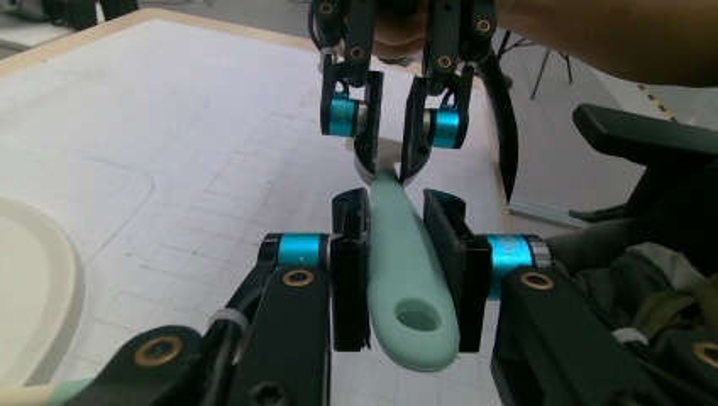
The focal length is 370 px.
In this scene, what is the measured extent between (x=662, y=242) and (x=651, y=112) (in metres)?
2.51

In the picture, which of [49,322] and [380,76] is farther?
[49,322]

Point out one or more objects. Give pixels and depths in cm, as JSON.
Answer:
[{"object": "mint-green handle", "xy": [408, 261], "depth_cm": 8.3}]

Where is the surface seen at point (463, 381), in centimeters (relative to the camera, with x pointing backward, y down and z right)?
(-20.6, 10.1, 5.8)

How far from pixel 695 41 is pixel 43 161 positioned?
0.51 metres

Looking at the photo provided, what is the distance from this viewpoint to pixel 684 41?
27.8 cm

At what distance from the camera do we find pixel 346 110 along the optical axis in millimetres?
142

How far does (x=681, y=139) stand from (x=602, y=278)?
16.7cm

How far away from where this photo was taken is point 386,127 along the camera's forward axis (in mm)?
404

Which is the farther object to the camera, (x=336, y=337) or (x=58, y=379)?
(x=58, y=379)

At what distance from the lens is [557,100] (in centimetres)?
220.8

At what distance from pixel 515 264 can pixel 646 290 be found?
14.52 inches

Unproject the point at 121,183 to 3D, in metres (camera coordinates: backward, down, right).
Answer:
(-0.281, -0.014, -0.183)

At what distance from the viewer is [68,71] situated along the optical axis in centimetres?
39.7

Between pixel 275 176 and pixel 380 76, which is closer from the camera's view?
pixel 380 76

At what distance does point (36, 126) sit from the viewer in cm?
31.9

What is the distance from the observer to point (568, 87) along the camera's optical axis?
241.4cm

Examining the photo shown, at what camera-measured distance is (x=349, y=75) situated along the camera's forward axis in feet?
0.48
